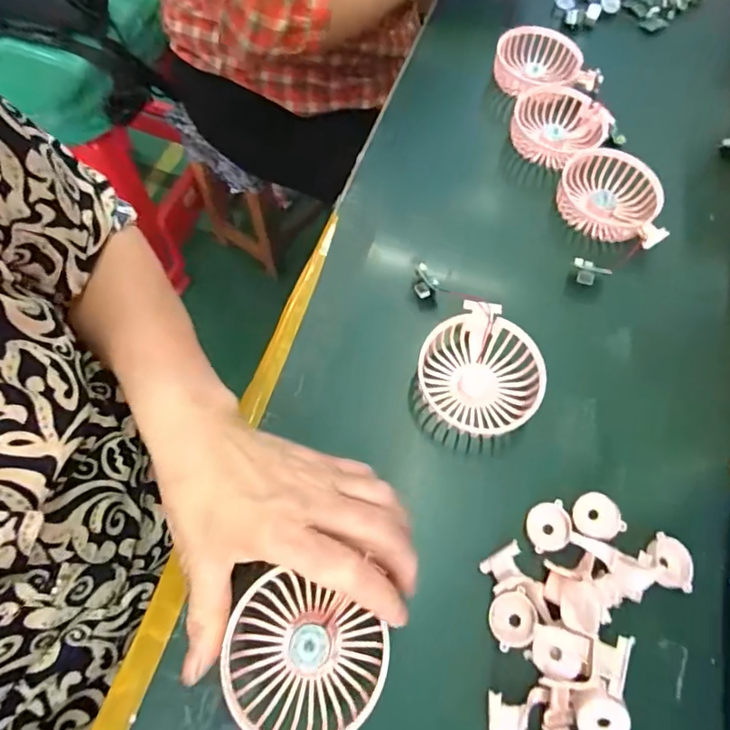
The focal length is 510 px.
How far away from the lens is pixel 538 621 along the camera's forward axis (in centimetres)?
30.7

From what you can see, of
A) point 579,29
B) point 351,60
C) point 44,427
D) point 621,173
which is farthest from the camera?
point 351,60

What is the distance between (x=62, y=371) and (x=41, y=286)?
6.3 cm

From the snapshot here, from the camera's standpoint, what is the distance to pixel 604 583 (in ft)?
1.06

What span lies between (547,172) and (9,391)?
45.5cm

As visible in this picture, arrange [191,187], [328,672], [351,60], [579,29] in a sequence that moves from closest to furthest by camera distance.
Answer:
1. [328,672]
2. [579,29]
3. [351,60]
4. [191,187]

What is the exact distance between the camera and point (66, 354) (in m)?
0.31

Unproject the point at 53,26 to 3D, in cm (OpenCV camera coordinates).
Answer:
(-46.5, -51.5, 78.5)

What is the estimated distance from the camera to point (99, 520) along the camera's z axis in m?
0.35

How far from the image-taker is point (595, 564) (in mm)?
328

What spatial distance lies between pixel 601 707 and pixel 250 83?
2.555ft

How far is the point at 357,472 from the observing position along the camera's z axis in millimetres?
314

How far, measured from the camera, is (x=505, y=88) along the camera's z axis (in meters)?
0.51

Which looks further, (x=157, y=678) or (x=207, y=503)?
(x=157, y=678)

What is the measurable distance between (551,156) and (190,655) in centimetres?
48.9

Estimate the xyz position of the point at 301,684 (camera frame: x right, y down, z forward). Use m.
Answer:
(-0.034, 0.181, 0.309)

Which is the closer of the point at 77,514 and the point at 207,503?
the point at 207,503

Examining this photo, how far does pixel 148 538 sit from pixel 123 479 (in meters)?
0.06

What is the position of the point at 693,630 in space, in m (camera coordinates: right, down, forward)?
(0.210, 0.166, 0.319)

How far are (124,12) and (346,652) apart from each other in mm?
986

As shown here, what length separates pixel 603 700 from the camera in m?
0.29

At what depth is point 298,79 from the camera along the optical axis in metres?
0.70

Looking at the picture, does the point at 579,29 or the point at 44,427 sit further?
the point at 579,29
